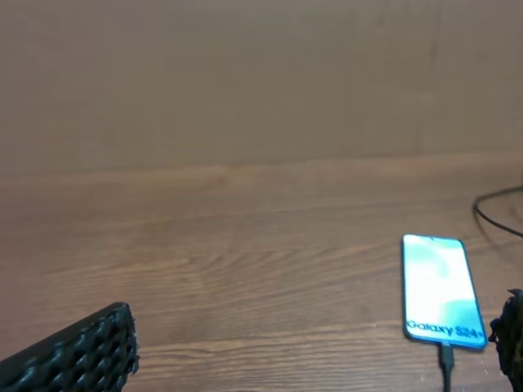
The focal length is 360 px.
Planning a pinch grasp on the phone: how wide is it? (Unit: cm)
7.7 cm

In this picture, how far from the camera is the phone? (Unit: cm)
35.0 cm

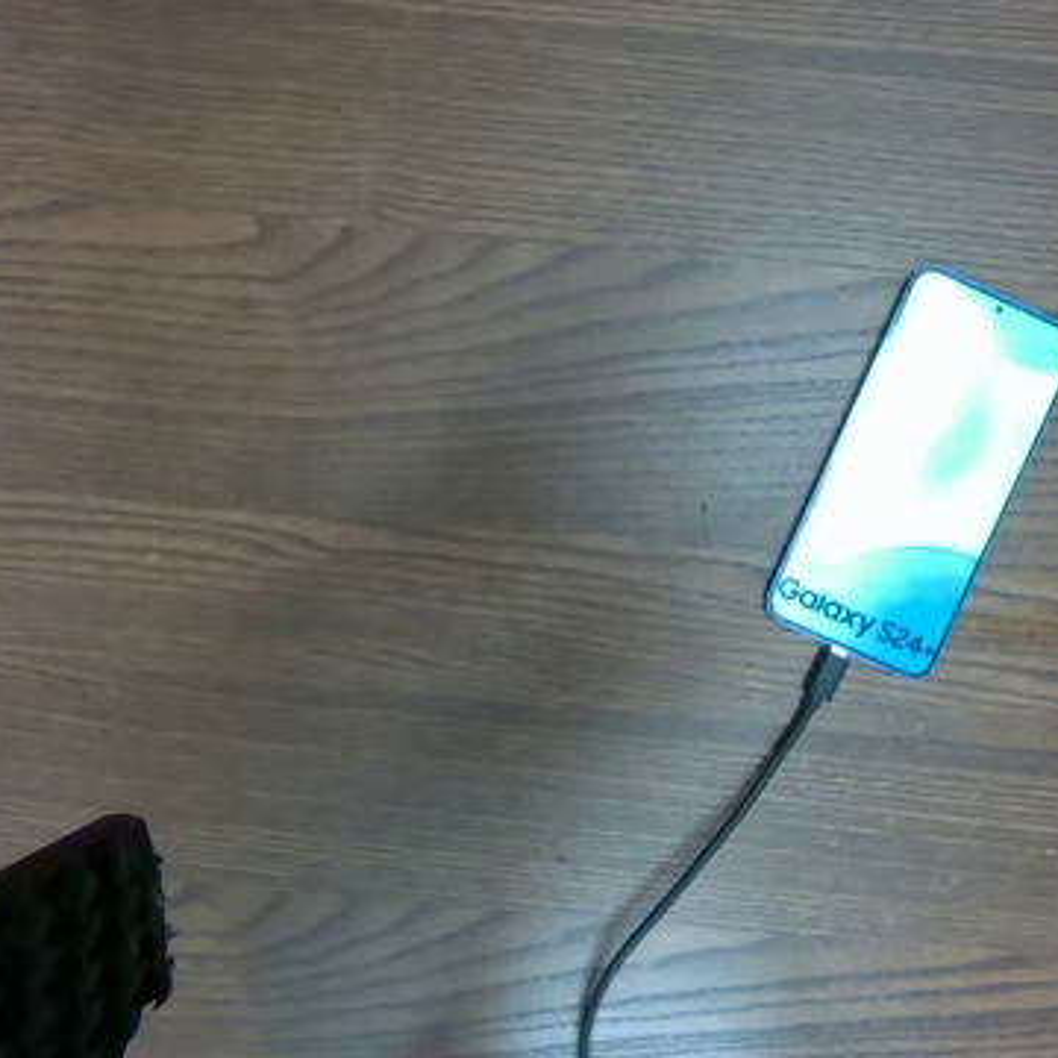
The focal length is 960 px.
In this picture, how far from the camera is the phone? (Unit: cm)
38.9 cm

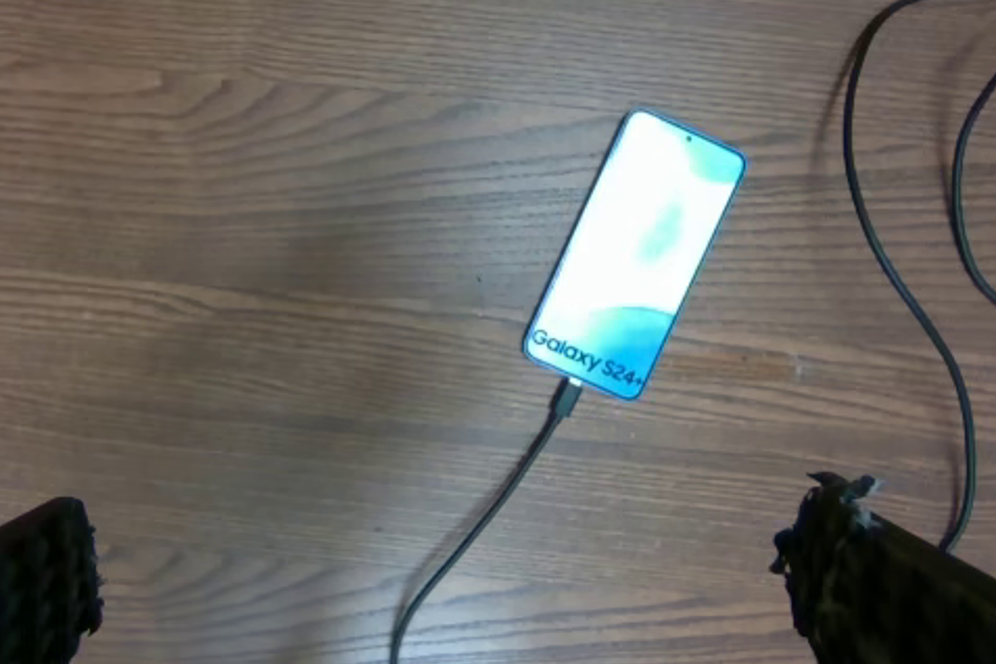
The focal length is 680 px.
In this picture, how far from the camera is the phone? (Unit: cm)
38.9 cm

